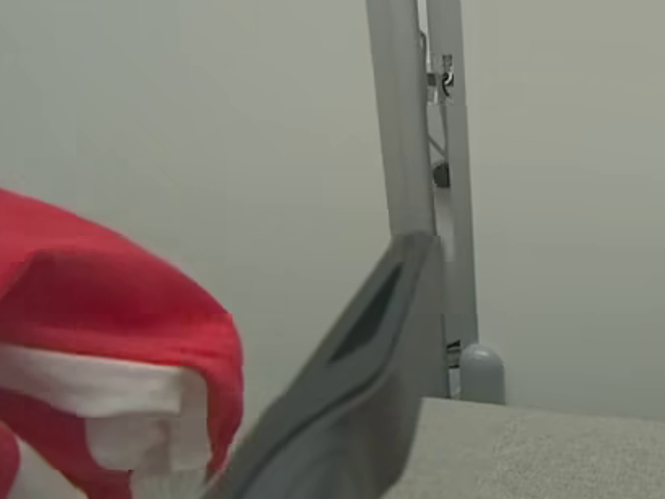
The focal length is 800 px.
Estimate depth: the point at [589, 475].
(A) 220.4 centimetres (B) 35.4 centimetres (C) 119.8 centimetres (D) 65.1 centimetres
B
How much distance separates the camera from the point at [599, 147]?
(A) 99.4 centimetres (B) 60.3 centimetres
B
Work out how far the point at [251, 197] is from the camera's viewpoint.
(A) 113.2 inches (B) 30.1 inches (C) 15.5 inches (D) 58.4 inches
B
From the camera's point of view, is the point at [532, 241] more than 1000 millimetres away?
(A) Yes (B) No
B
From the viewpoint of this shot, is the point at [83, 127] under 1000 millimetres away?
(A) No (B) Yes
B
